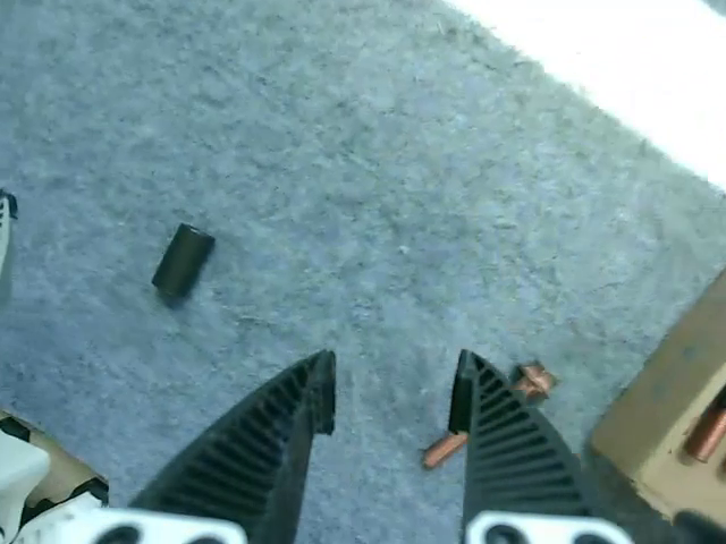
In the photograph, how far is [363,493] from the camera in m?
0.25

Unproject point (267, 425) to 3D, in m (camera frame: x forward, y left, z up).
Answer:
(0.098, 0.021, -0.029)

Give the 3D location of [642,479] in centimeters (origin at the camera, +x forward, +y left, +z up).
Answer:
(19.8, -10.3, -8.0)

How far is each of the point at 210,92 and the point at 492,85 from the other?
0.14 m

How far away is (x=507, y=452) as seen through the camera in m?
0.09

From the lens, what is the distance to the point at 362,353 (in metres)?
0.26

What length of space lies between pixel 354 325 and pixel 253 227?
0.235 feet

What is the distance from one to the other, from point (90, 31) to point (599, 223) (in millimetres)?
279

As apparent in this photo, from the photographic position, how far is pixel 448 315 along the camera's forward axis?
254 millimetres

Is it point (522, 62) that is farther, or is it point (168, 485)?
point (522, 62)

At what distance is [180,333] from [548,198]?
7.74 inches

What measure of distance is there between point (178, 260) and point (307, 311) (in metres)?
0.07

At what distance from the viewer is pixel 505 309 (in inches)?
9.99

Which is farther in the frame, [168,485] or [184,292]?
[184,292]

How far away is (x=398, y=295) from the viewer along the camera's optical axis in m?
0.26

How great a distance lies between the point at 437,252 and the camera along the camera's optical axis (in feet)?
0.84

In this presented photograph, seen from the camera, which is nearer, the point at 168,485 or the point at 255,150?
the point at 168,485

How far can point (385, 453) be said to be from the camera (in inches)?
9.95

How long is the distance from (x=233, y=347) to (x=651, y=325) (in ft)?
0.68

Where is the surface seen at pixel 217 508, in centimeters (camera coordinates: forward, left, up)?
(7.9, 2.4, -3.6)

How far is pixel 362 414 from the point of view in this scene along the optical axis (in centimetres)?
25.4
